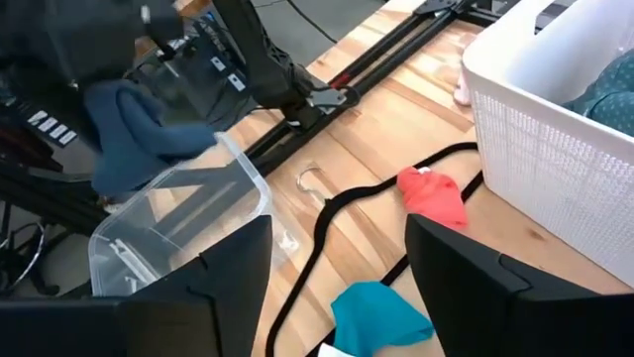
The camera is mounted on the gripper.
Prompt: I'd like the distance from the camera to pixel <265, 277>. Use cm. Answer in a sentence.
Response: The depth of pixel <265, 277> is 9.5cm.

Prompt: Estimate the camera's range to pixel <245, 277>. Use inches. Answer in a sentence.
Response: Pixel <245, 277> is at a depth of 2.9in.

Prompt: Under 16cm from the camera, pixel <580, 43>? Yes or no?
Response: no

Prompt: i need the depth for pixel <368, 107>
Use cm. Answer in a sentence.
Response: From the lens, pixel <368, 107> is about 59.8cm away.

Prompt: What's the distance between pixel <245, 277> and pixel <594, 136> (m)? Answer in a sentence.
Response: Pixel <245, 277> and pixel <594, 136> are 0.255m apart.

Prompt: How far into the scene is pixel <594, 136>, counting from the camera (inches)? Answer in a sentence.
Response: From where the picture was taken, pixel <594, 136> is about 8.5in away.

